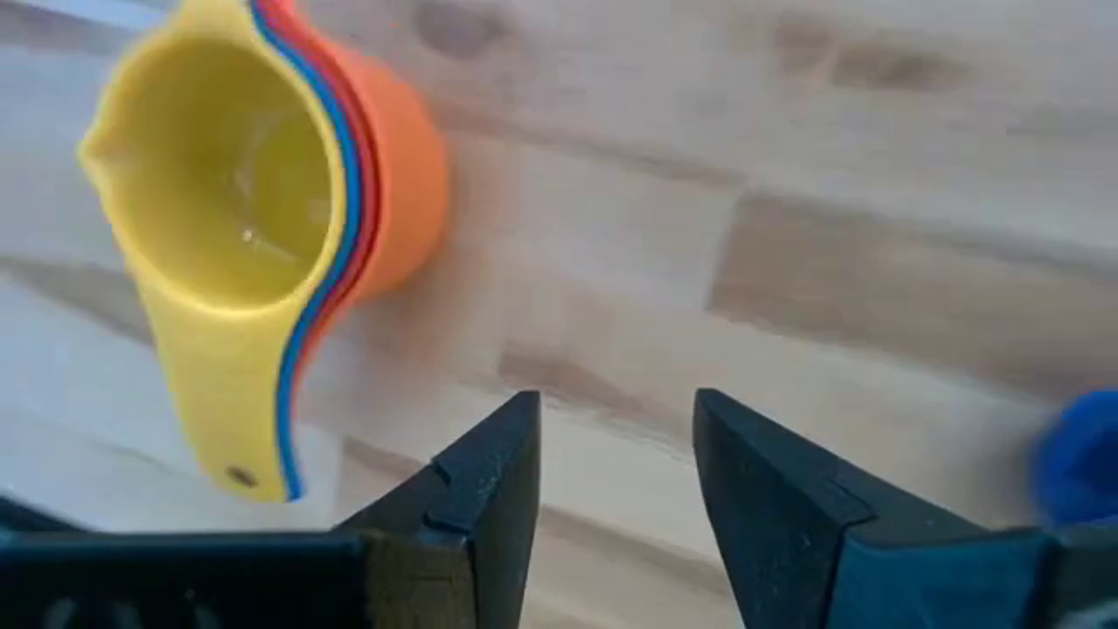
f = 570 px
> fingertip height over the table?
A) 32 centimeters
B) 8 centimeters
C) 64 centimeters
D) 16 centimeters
B
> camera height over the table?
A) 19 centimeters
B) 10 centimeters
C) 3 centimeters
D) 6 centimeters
A
